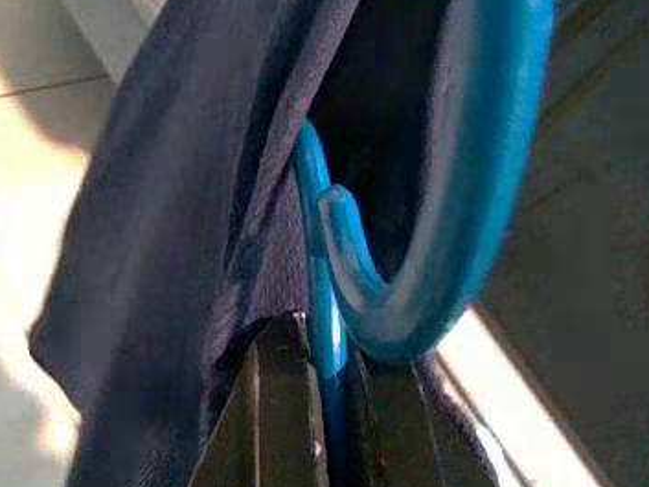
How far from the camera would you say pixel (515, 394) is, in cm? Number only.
114.8
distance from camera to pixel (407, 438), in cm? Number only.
7.4
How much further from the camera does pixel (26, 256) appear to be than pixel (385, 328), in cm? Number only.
82.4
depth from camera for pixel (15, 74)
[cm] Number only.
100.8
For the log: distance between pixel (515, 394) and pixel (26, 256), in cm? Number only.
73.8
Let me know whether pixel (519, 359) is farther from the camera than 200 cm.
No.
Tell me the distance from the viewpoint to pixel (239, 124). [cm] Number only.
11.5
